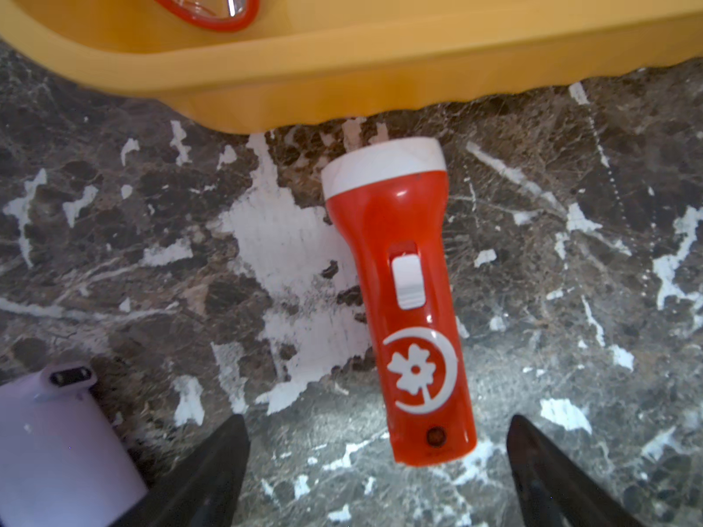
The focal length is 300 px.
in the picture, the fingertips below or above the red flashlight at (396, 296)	below
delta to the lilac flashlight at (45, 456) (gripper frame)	left by 12.7 cm; down by 2.5 cm; forward by 0.6 cm
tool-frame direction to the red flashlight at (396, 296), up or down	up
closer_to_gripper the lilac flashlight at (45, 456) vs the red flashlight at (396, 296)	red flashlight
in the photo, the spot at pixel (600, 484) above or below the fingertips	below
